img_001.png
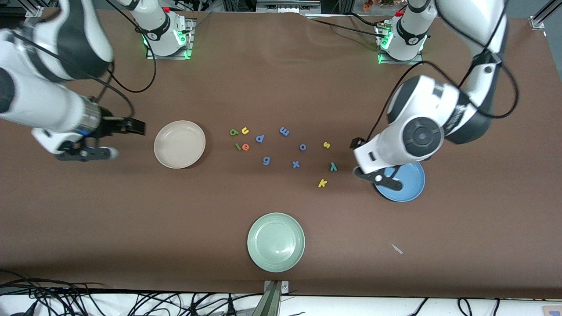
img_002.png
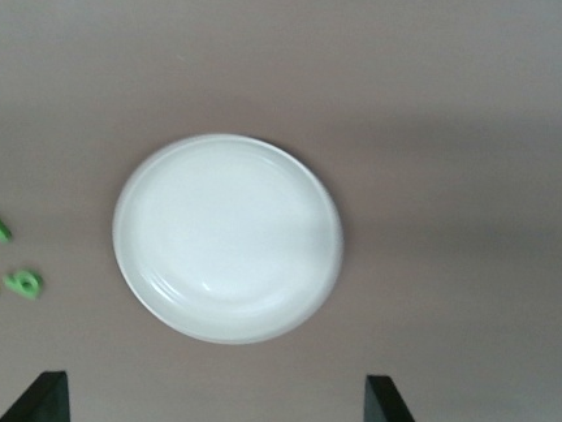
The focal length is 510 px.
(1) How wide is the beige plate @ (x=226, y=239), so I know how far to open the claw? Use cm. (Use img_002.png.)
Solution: Width-wise, the beige plate @ (x=226, y=239) comes in at 20.2 cm.
